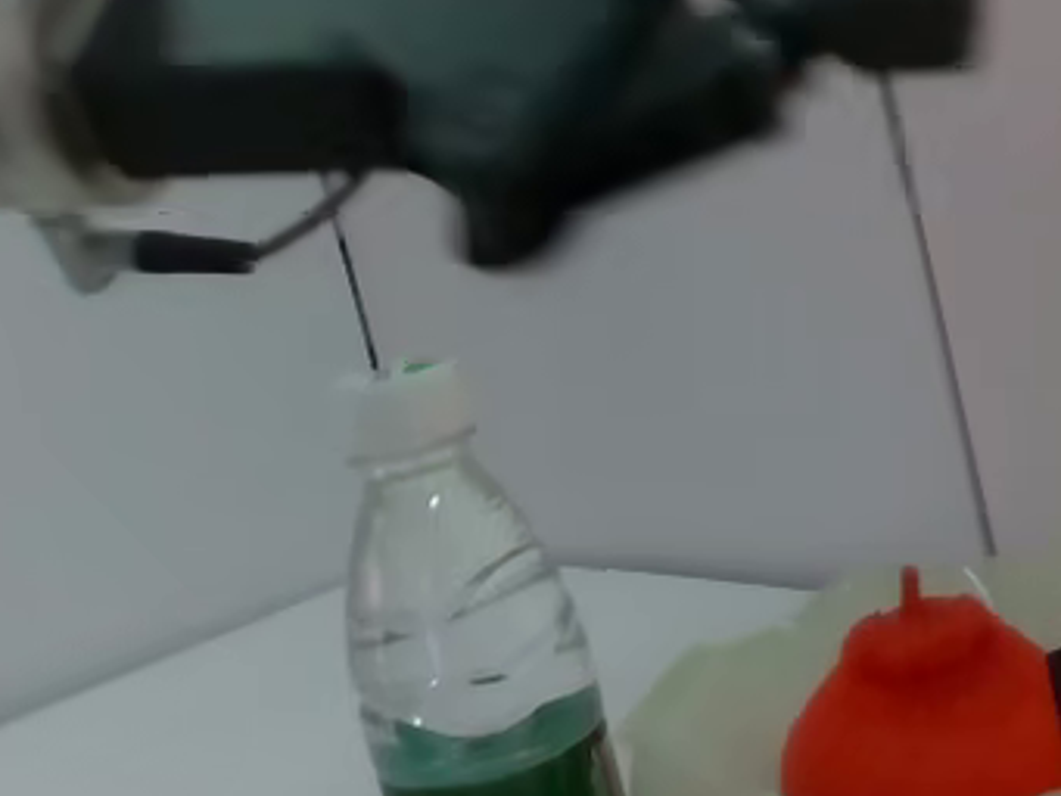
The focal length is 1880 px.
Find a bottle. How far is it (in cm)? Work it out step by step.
Position in the image: (474, 666)
Edge pixels: (370, 754), (599, 697)
Apparent size = √((599 − 370)² + (754 − 697)²) = 236 px
True size ≈ 5.8 cm
Distance from the camera = focal length × true size ÷ apparent size = 1880 × 5.8 ÷ 236 = 46.2 cm
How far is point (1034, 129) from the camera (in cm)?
67.0
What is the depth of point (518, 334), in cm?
96.1
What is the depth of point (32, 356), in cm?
97.4
